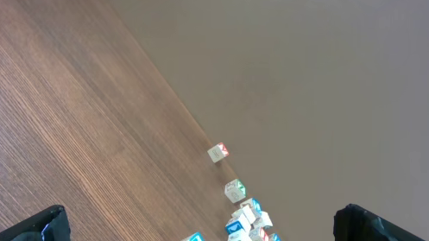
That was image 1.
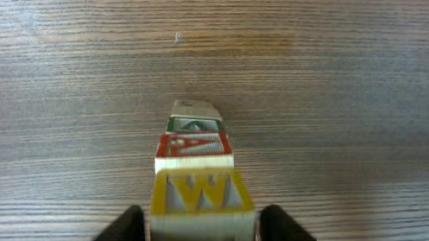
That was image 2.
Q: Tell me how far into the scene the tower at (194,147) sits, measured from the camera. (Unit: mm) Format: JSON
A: {"answer_mm": 113}
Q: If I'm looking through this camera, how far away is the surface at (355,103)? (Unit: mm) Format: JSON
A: {"answer_mm": 230}
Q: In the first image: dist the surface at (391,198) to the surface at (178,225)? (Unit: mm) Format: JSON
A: {"answer_mm": 488}
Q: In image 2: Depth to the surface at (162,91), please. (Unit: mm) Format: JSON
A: {"answer_mm": 214}
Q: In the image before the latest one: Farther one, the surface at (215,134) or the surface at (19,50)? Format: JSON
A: {"answer": "surface at (215,134)"}
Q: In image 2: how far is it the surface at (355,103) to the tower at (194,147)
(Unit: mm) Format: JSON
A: {"answer_mm": 171}
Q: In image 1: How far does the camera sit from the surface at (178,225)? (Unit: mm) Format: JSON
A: {"answer_mm": 372}
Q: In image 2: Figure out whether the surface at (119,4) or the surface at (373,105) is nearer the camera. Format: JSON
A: {"answer": "surface at (119,4)"}
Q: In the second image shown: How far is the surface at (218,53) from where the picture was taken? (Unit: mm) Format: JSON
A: {"answer_mm": 210}
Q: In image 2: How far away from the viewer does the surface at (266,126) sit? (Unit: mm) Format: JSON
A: {"answer_mm": 228}
